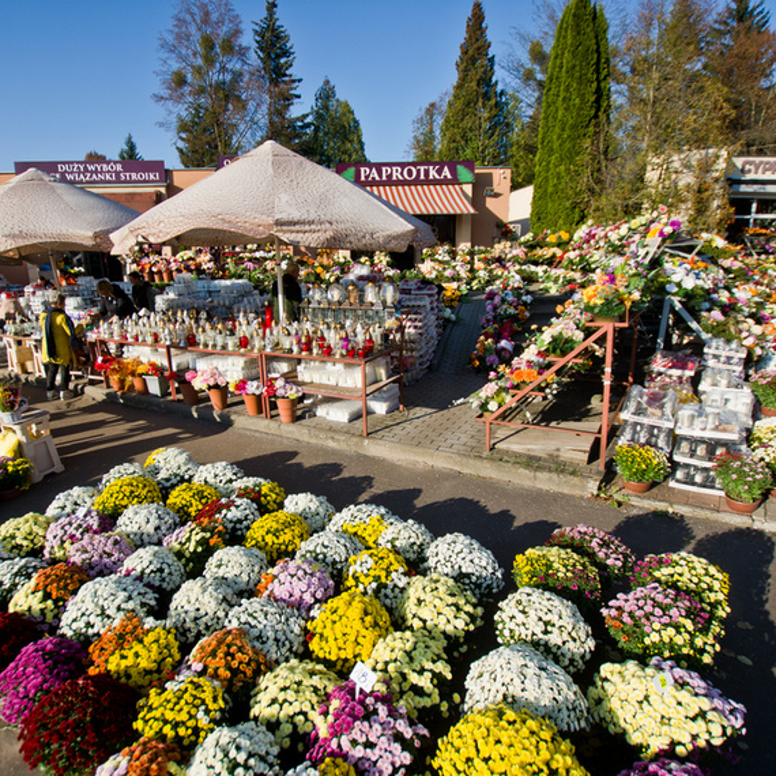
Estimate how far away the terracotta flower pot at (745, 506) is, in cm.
432.4
